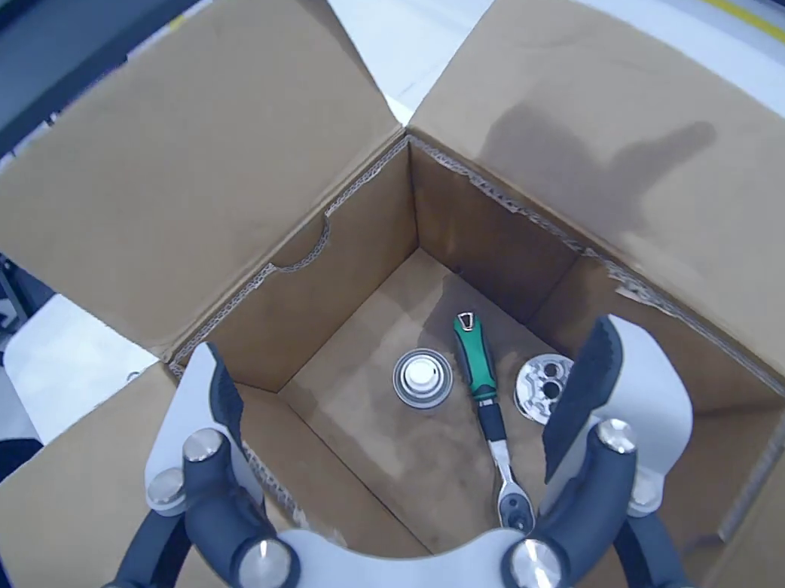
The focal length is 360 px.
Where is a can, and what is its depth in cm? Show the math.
Location: (419, 378)
Opposite edges: (392, 379), (453, 379)
Size in the image = 453 - 392 = 61 px
Real size ≈ 5.6 cm
Distance = focal length · real size / size in the image = 360 · 5.6 / 61 = 33.0 cm
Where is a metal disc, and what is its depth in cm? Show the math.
Location: (530, 397)
Opposite edges: (525, 415), (553, 354)
Size in the image = √((553 - 525)² + (415 - 354)²) = 67 px
Real size ≈ 5.6 cm
Distance = focal length · real size / size in the image = 360 · 5.6 / 67 = 30.1 cm
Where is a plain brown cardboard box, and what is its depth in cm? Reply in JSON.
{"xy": [196, 133], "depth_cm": 19.9}
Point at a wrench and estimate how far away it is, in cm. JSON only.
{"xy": [484, 397], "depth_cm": 32.6}
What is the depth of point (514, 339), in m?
0.361
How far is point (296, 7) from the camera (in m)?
0.201
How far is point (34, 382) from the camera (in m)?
0.403
